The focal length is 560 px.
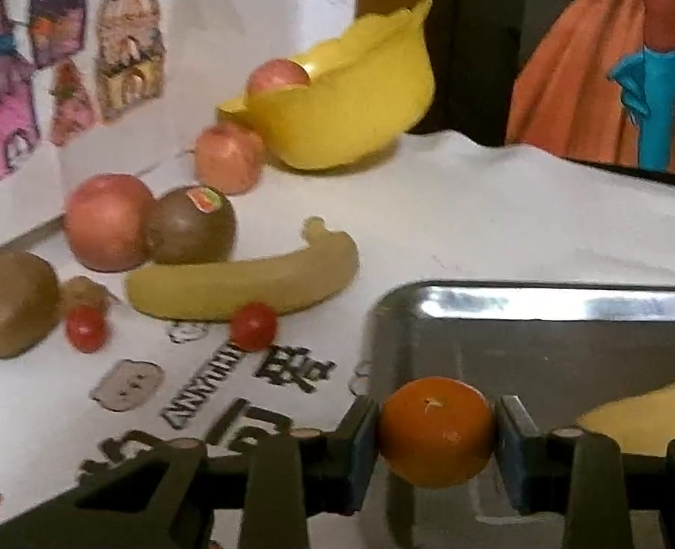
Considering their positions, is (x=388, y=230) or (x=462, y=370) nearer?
(x=462, y=370)

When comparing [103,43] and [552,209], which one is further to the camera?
[552,209]

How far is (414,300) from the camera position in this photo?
0.316 m

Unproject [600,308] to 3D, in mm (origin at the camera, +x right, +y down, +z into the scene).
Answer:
(157, 21, 307)

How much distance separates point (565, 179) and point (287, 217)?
0.954 ft

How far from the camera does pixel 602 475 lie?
77mm

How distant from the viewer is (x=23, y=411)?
23.8cm

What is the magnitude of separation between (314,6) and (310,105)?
274mm

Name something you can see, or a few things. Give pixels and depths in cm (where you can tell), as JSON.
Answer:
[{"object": "steel tray", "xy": [581, 310], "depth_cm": 30.8}, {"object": "yellow bowl", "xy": [357, 93], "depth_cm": 43.6}, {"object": "apple", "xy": [278, 78]}]

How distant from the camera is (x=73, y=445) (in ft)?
0.730

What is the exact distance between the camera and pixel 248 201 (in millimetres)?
462

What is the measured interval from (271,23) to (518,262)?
396mm

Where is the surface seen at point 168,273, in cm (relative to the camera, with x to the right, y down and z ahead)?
(-9.6, 0.0, 30.6)

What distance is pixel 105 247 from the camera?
1.097ft

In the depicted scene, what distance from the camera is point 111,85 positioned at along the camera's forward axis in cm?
38.0

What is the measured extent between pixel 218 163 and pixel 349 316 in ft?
0.675

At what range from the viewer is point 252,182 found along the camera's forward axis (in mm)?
473
